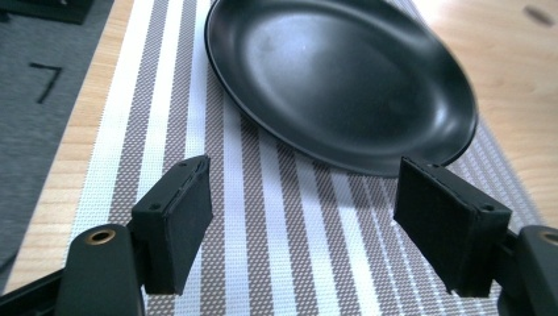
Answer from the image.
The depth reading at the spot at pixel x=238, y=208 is 15.8cm.
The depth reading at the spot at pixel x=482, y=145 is 23.6cm.
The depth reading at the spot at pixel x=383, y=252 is 16.5cm.
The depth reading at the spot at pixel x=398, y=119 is 21.9cm.
